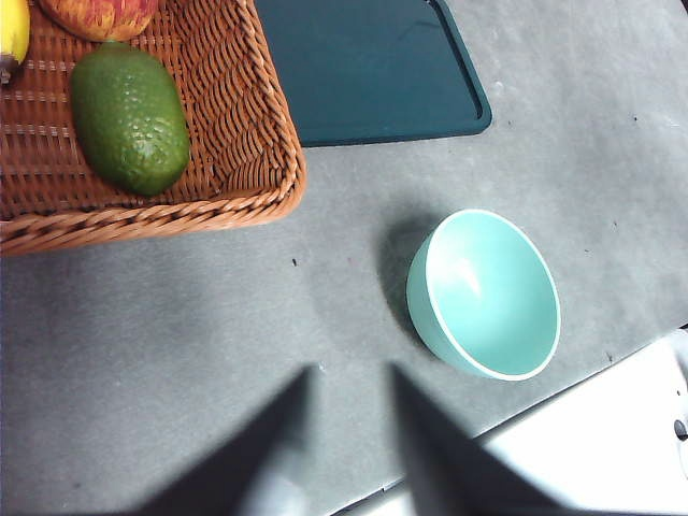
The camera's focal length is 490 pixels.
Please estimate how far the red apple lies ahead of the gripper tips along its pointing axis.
0.192 m.

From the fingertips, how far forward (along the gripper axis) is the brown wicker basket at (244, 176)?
0.188 m.

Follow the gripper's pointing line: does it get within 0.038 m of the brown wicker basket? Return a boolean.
False

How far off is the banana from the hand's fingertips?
0.252 m.

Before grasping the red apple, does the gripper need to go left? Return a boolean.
True

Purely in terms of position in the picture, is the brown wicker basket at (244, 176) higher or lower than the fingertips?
Higher.

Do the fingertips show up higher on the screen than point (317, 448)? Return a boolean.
True.

